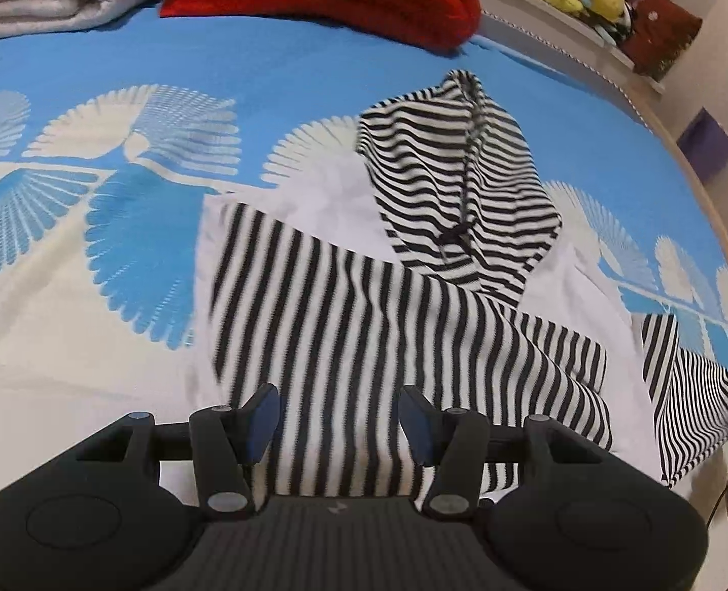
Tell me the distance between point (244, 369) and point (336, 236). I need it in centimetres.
Between point (244, 369) and point (336, 236), the distance is 13.6 centimetres.
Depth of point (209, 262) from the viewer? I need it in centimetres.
The range from the camera to point (209, 262) is 27.5 centimetres.
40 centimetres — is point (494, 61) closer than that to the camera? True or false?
false
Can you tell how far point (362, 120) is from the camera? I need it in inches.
Seen from the camera, point (362, 120) lies at a depth of 16.8 inches.
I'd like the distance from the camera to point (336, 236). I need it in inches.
The distance from the camera to point (336, 236) is 12.5 inches.
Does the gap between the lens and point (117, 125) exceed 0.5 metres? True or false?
false
